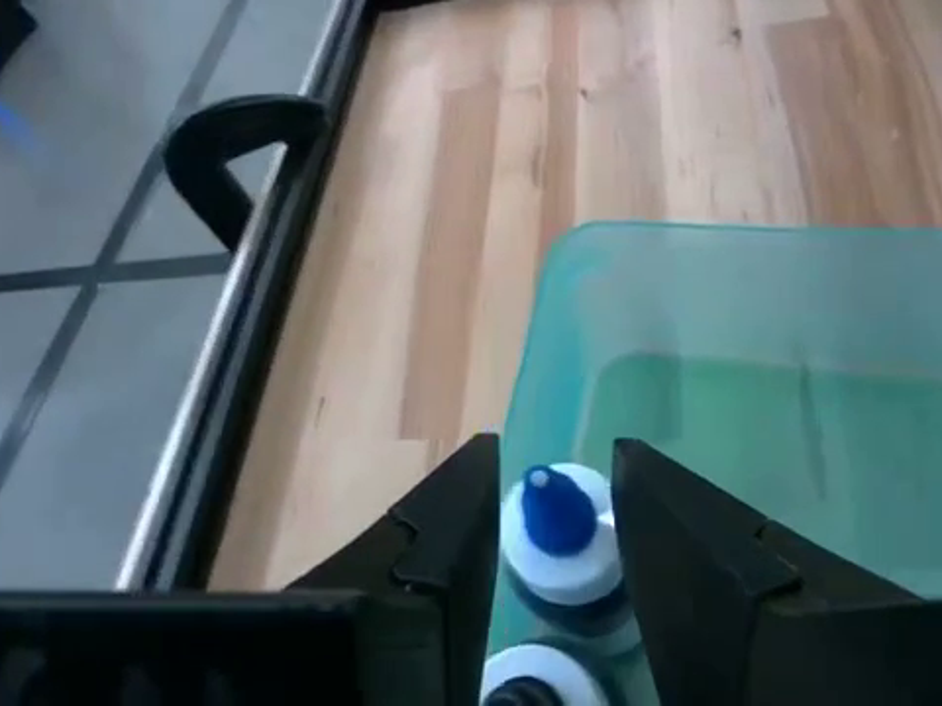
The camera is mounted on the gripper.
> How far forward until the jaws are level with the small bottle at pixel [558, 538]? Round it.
1 centimeter
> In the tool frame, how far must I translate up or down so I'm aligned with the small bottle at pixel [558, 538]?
down by 21 mm
